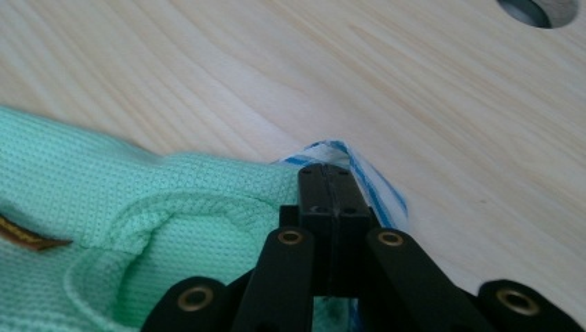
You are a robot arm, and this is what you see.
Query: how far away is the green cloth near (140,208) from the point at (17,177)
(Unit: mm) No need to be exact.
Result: 43
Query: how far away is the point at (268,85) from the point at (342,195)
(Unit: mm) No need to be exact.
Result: 79
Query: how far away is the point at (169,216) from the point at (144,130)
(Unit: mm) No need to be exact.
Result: 54
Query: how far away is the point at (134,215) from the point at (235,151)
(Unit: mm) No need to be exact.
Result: 49
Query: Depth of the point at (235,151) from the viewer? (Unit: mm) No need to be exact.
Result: 131
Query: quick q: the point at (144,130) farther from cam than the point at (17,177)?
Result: Yes.
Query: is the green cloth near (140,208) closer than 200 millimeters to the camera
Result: Yes.
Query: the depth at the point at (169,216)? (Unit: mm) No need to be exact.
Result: 98
